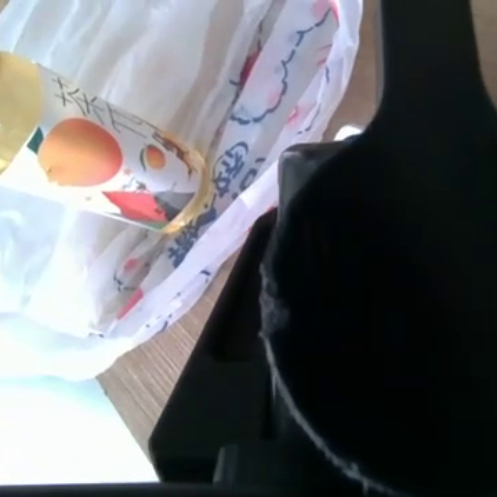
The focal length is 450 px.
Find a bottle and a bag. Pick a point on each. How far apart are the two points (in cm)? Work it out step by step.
Bottle: at (36, 135), depth ≈ 23.5 cm
Bag: at (43, 285), depth ≈ 35.3 cm
Gap across the image ≈ 11.2 cm
Depth gap = 35.3 - 23.5 = 11.8 cm
Total distance = sqrt(gap across the image^2 + depth gap^2) = sqrt(11.2^2 + 11.8^2) = 16.3 cm
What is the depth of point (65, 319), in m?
0.34
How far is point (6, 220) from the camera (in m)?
0.33
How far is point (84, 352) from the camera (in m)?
0.25
